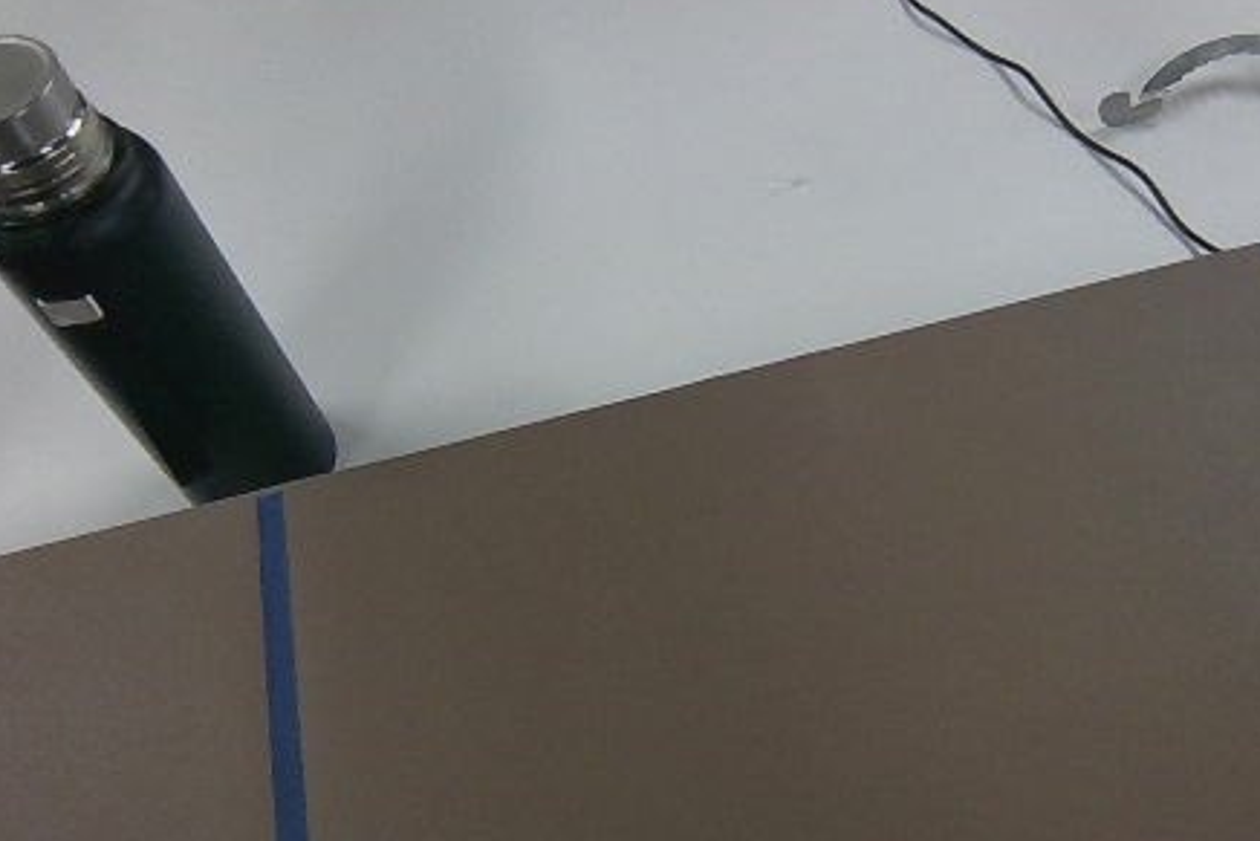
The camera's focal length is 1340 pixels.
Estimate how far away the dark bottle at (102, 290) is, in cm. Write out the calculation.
Actual size ≈ 7.0 cm
Edges: (50, 335), (194, 213)
Apparent size = √((194 - 50)² + (335 - 213)²) = 189 px
Distance from the camera = focal length · actual size / apparent size = 1340 · 7.0 / 189 = 49.6 cm
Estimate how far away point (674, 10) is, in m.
0.789
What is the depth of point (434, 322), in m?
0.673
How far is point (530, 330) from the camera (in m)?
0.667
